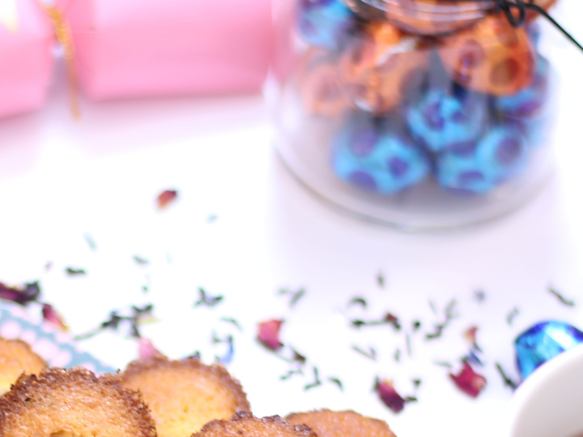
### Okay, and how long is the blue foil wrapped sweet @ [378, 157]? Reply in plain English.
3.0 centimeters end to end.

